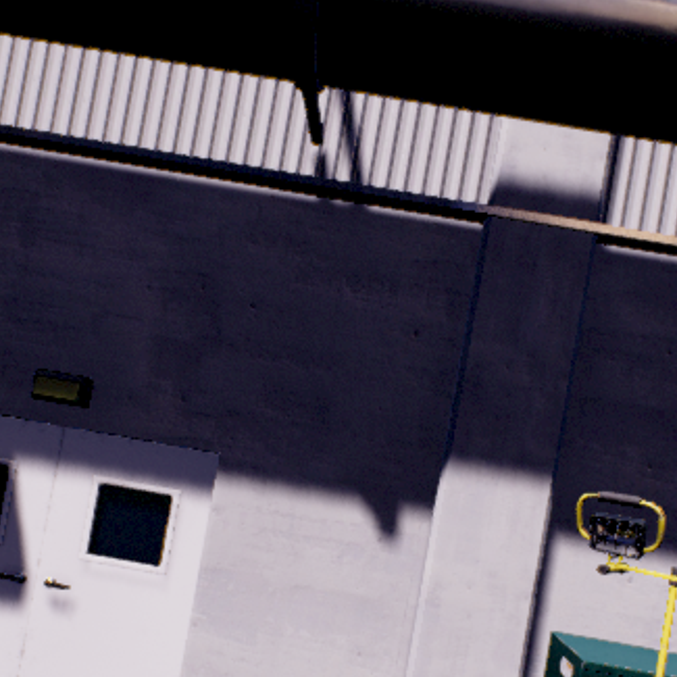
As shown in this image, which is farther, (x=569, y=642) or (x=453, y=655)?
(x=453, y=655)

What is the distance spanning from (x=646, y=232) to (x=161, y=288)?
14.3 feet

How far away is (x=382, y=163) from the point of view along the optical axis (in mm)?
6487

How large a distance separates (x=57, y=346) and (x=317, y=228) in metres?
2.64

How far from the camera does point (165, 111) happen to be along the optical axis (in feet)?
21.9

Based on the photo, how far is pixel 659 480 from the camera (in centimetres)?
578

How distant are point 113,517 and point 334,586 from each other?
2154 mm

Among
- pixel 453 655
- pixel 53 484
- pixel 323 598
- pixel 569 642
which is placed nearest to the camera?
pixel 569 642

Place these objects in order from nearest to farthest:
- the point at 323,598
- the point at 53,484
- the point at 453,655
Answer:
the point at 453,655 → the point at 323,598 → the point at 53,484

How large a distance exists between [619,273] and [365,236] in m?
2.34

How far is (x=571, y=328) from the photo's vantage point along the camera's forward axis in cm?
588

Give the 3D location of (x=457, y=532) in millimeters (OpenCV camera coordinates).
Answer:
(1045, 1704, 5588)

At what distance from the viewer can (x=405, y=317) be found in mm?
6197

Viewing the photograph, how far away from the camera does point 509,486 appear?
18.5ft

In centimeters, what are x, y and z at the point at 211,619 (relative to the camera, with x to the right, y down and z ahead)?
(-115, 256, 575)

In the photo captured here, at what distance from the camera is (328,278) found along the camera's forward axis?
6.30m

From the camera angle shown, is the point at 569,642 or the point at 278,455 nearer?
the point at 569,642

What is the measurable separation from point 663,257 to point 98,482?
5569 millimetres

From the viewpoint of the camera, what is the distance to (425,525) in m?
5.81

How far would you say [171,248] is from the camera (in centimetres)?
644

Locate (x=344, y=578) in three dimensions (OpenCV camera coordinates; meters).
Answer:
(0.06, 2.18, 5.76)

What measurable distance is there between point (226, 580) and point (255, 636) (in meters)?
0.57
